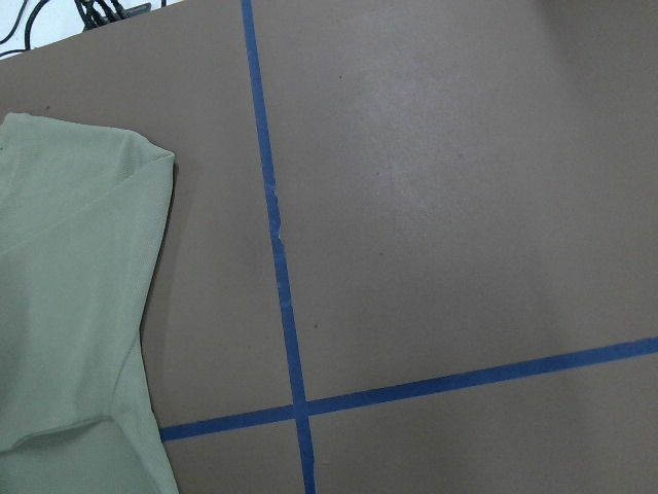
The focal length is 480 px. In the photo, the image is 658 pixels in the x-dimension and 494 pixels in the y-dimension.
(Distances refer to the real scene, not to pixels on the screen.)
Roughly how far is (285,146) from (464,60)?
0.166 m

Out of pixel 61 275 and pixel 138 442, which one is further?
pixel 61 275

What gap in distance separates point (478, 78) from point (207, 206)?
9.82 inches

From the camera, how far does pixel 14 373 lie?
392 millimetres

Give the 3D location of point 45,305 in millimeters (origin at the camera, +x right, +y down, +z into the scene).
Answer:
(-244, 51, 407)

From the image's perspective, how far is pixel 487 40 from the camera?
0.397 m

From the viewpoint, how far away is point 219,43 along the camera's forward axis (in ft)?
1.481

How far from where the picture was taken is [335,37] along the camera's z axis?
42.8 centimetres

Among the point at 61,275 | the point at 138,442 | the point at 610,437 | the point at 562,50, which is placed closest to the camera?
the point at 610,437

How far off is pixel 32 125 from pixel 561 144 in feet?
1.585

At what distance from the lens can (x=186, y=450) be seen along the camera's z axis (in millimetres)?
351

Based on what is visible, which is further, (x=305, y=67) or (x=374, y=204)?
(x=305, y=67)

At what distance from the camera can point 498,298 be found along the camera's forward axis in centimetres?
33.9

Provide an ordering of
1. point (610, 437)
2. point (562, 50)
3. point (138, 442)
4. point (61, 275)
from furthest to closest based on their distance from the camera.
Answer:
point (61, 275) > point (562, 50) > point (138, 442) > point (610, 437)

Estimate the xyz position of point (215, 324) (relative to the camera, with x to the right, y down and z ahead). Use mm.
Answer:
(-91, 62, 375)

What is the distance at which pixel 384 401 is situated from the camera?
1.100 ft

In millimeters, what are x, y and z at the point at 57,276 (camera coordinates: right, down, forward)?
(-237, 27, 413)

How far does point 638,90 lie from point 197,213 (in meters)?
0.363

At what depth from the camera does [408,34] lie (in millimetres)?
413

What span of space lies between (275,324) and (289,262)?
5.0 cm

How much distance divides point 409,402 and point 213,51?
357 millimetres

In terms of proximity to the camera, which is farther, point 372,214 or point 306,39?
point 306,39

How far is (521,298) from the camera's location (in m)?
0.336
